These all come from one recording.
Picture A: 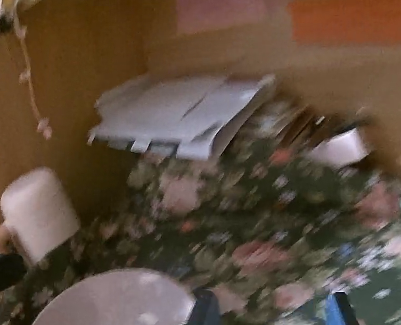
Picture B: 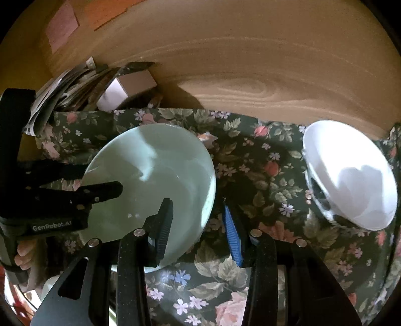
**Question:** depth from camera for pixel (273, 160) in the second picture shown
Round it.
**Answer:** around 0.17 m

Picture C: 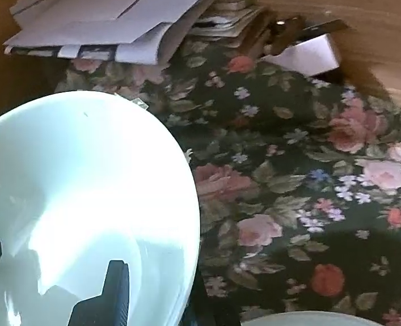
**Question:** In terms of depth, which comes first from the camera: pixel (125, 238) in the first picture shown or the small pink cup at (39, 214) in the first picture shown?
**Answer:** the small pink cup at (39, 214) in the first picture shown

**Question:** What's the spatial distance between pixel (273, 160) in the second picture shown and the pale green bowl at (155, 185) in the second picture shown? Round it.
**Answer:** around 0.14 m

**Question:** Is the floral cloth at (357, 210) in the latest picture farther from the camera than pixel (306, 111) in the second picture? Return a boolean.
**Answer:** true

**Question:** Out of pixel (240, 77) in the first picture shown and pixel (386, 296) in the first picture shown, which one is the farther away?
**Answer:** pixel (240, 77) in the first picture shown

